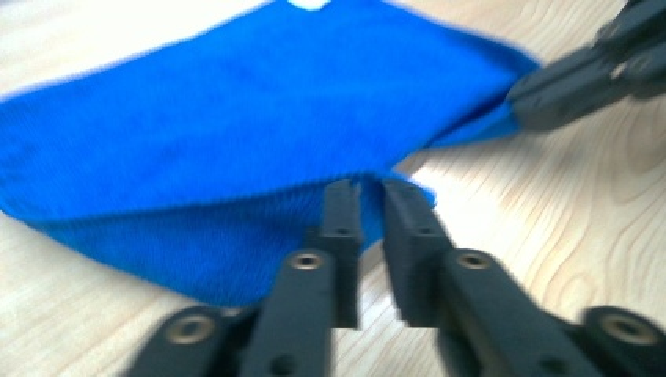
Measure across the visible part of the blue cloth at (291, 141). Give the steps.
Real span ≈ 29.6 cm
Edges: (42, 231), (525, 57)
Span in pixels = sqrt((525 - 42)^2 + (231 - 57)^2) = 513 px
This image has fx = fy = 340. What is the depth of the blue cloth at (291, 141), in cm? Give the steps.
Distance = focal length * real span / span in pixels = 340 * 29.6 / 513 = 19.6 cm
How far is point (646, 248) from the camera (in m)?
0.159
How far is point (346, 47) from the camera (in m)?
0.255
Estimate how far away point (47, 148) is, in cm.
18.9
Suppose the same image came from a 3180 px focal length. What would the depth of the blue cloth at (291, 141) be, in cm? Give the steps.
Distance = focal length * real span / span in pixels = 3180 * 29.6 / 513 = 183.5 cm
